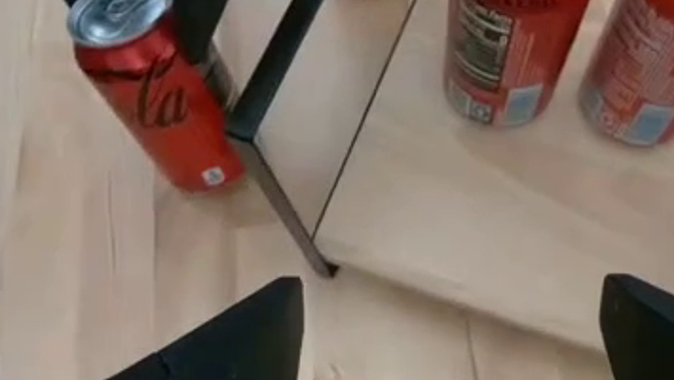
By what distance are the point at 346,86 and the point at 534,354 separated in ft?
0.695

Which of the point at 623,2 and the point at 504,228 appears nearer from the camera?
the point at 623,2

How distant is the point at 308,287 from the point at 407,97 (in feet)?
0.418

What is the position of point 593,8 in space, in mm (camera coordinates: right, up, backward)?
(185, 131, -426)

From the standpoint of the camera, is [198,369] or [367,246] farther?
[367,246]

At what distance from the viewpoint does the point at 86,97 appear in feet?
1.459

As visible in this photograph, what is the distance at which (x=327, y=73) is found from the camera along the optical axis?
0.429 metres

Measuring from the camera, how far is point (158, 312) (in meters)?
0.376

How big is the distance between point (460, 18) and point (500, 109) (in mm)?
68

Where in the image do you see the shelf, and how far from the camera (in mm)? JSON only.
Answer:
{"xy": [426, 227], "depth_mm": 334}

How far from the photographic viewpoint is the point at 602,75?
0.321 meters

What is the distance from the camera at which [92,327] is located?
1.237 ft

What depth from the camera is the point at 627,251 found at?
0.315 metres

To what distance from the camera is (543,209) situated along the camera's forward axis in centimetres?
33.0

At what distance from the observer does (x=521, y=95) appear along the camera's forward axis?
32.2 centimetres

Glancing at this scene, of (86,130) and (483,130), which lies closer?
(483,130)

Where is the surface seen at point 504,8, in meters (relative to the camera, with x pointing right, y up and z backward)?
(0.073, 0.079, -0.261)

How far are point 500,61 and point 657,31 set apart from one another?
73mm
